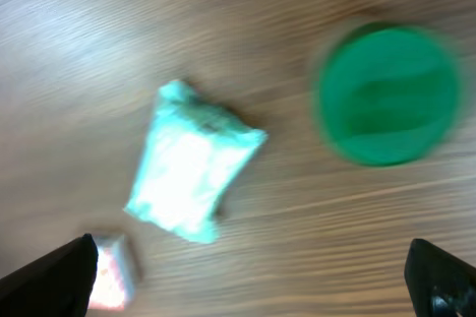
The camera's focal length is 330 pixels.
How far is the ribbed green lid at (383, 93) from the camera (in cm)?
14.2
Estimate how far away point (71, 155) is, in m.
0.296
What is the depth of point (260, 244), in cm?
30.2
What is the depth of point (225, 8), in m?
0.223
